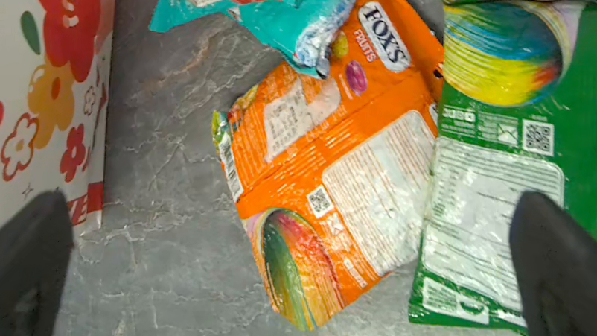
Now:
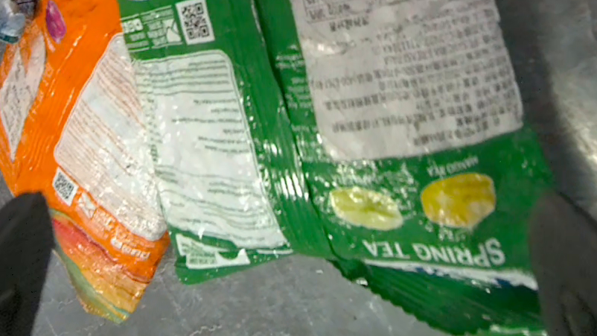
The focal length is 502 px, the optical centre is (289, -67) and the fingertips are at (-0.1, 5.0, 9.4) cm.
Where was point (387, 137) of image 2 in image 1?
out of view
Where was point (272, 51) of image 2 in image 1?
out of view
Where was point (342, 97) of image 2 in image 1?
out of view
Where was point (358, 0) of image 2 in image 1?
out of view
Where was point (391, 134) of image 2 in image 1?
out of view
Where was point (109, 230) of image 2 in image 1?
[346, 251]
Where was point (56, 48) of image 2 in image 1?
[354, 98]
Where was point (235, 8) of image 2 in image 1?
[581, 143]
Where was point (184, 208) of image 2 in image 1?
[450, 260]
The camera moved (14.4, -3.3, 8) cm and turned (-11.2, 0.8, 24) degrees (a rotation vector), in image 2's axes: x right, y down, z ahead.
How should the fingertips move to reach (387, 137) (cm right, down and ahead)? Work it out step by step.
In image 1: out of view, so can't triangulate
Depth ≈ 11.8 cm
Right of the camera ≈ 2.3 cm
Down from the camera ≈ 4.5 cm
Offset = (right, down, depth) - fingertips = (2.3, 4.5, 11.8) - (-0.1, 5.0, 9.4) = (2.4, -0.5, 2.4) cm
Between the fingers? no
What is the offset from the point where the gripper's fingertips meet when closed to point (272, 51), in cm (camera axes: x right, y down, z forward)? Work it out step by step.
In image 1: out of view, so can't triangulate
Depth ≈ 13.0 cm
Right of the camera ≈ -0.4 cm
Down from the camera ≈ 2.9 cm
Offset = (right, down, depth) - fingertips = (-0.4, 2.9, 13.0) - (-0.1, 5.0, 9.4) = (-0.3, -2.1, 3.6) cm
Between the fingers? no
